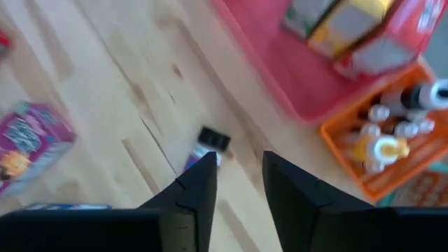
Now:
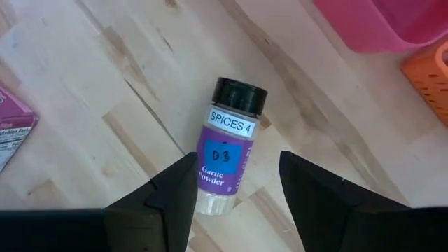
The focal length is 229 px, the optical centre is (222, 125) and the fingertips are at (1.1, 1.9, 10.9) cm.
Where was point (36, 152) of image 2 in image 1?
[70, 161]
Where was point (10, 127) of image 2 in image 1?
[59, 141]
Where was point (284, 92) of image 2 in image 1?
[244, 137]
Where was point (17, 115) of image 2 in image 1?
[65, 133]
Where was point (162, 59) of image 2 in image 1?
[168, 108]
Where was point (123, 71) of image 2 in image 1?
[141, 113]
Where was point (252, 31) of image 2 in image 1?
[227, 97]
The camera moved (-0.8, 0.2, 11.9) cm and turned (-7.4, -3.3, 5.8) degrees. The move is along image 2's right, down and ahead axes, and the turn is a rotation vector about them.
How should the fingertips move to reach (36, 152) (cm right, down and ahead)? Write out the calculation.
Same point in image 1: (70, 161)
Lens distortion: small
Corrected for the turn = (70, 161) rotated by (7.4, 3.3, -5.8) degrees = (93, 144)
Disparity in x = 93 - 36 = 57 px
Pixels from centre = 93 - 222 = -129 px
Depth = (focal length × move right - pixels from centre × move ahead) / disparity = (229 × (-0.8) - (-129) × 11.9) / 57 = (-183.2 - (-1535.1)) / 57 = 1351.9 / 57 = 23.7 cm
Right of the camera ≈ -19.6 cm
Down from the camera ≈ 2.8 cm
Offset = (right, down, depth) - fingertips = (-19.6, 2.8, 23.7) - (1.1, 1.9, 10.9) = (-20.7, 0.9, 12.8) cm
Would the fingertips close on that exact spot? no
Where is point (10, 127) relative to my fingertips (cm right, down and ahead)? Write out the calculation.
Same point in image 1: (59, 141)
Lens distortion: small
Corrected for the turn = (59, 141) rotated by (7.4, 3.3, -5.8) degrees = (80, 126)
Disparity in x = 80 - 10 = 70 px
Pixels from centre = 80 - 222 = -142 px
Depth = (focal length × move right - pixels from centre × move ahead) / disparity = (229 × (-0.8) - (-142) × 11.9) / 70 = (-183.2 - (-1689.8)) / 70 = 1506.6 / 70 = 21.5 cm
Right of the camera ≈ -20.2 cm
Down from the camera ≈ 0.2 cm
Offset = (right, down, depth) - fingertips = (-20.2, 0.2, 21.5) - (1.1, 1.9, 10.9) = (-21.3, -1.7, 10.6) cm
Would the fingertips close on that exact spot? no
